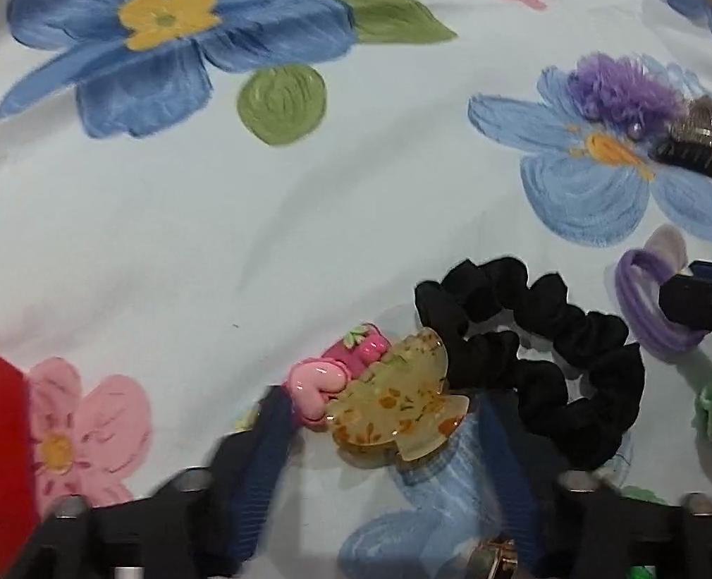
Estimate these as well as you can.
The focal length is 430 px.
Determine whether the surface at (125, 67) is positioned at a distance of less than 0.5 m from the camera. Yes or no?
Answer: Yes
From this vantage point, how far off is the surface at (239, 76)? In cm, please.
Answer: Around 22.3 cm
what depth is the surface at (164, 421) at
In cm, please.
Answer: Around 13.4 cm
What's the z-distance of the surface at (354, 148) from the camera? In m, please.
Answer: Around 0.196 m
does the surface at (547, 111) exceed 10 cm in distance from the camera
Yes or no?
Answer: Yes
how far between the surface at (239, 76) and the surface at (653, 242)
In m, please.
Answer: Around 0.232 m
